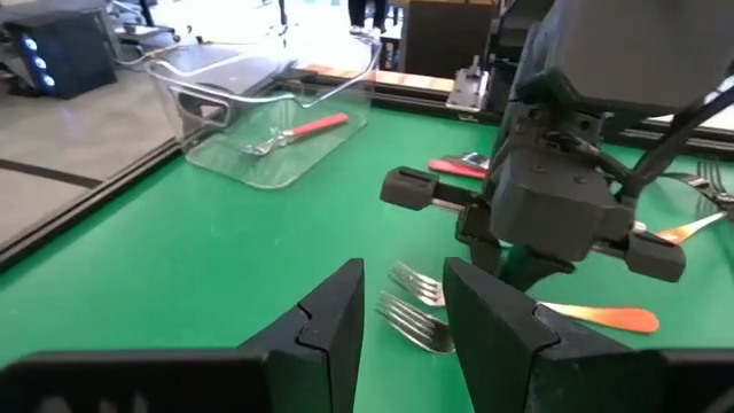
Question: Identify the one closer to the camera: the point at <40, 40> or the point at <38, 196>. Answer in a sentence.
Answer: The point at <38, 196> is in front.

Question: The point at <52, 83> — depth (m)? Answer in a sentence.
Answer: The depth is 2.5 m.

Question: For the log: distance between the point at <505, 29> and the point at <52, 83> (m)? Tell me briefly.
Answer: Roughly 3.2 m.

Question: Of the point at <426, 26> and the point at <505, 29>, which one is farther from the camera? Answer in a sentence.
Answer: The more distant is the point at <426, 26>.

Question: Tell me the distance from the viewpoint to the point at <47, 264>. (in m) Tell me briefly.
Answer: Maybe 0.3 m.

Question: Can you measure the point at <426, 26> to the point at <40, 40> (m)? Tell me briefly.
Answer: Best guess: 2.5 m.

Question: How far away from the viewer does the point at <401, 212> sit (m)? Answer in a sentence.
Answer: The point at <401, 212> sits about 0.4 m away.

